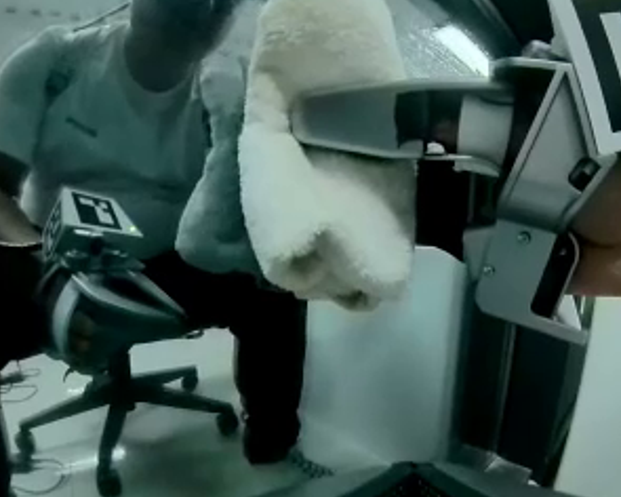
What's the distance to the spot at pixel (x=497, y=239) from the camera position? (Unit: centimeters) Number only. 12.1
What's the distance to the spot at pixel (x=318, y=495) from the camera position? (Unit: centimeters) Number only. 7.1
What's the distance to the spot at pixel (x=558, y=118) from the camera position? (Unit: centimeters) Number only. 8.7
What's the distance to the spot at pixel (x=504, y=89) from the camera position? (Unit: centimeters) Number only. 9.8
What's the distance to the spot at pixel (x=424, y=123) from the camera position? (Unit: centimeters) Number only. 12.1
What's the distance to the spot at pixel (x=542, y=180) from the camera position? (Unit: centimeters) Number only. 9.8
